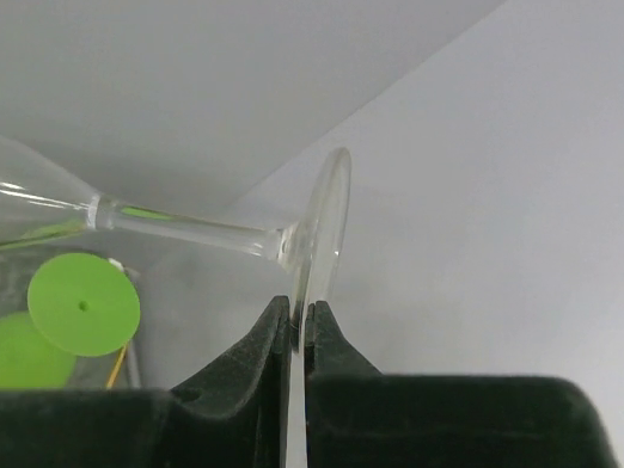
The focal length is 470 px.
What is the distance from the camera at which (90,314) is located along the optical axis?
31.5 centimetres

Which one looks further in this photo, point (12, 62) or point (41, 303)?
point (12, 62)

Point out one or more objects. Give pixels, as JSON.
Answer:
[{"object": "wine glass", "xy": [188, 228]}]

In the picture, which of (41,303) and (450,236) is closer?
(41,303)

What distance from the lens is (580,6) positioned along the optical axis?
1.148 ft

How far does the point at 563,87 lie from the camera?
35.0 cm

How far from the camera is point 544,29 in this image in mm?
365

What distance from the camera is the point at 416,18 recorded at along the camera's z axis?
1.272 feet

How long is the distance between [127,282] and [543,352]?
1.014ft

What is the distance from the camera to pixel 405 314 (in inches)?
16.20

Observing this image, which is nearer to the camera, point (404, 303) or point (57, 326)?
point (57, 326)

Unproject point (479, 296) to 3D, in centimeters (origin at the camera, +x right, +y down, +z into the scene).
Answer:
(13.4, 5.0, 37.1)

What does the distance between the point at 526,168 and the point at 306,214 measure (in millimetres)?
225

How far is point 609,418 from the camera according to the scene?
303 mm

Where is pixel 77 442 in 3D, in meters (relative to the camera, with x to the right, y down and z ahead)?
(-0.016, 0.014, 0.031)

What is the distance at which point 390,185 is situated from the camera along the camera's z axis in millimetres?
437

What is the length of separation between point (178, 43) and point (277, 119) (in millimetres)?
126

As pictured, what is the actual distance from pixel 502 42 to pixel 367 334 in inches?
10.88
